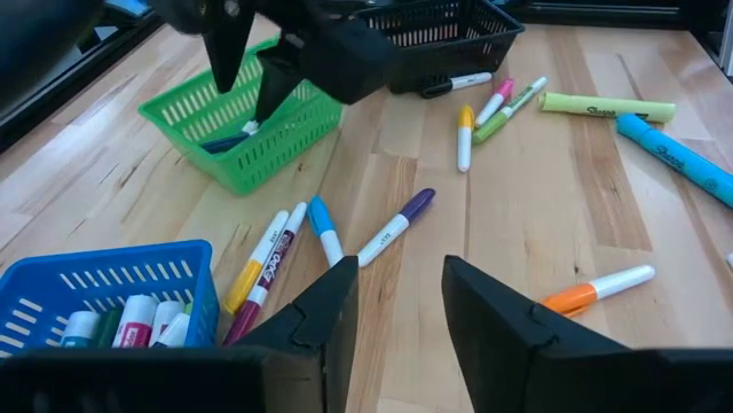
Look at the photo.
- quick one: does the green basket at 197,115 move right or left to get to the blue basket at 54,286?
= left
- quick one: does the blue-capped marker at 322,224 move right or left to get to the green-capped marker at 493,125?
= right
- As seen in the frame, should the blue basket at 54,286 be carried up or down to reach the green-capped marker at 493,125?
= up
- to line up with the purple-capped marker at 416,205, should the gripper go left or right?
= right
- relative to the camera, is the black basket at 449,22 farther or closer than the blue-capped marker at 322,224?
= farther
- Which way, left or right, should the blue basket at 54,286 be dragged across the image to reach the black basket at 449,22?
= right
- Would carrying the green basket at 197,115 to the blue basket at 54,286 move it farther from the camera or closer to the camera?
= closer
